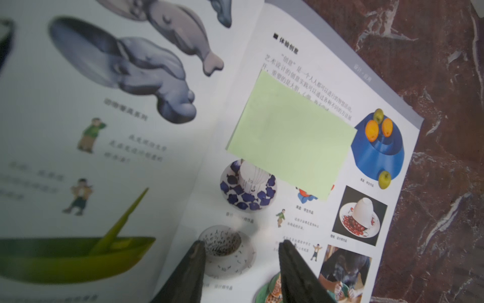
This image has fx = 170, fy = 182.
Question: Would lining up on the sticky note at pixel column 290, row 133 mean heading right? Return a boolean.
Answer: True

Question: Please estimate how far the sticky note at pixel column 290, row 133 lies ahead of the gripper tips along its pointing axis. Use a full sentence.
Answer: Along where the gripper points, the separation between its tips and the sticky note at pixel column 290, row 133 is 0.043 metres.

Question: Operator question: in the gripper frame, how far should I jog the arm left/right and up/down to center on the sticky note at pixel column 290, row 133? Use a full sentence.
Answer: The in-plane displacement from the gripper axis to the sticky note at pixel column 290, row 133 amounts to 0.033 metres to the right and 0.047 metres up.

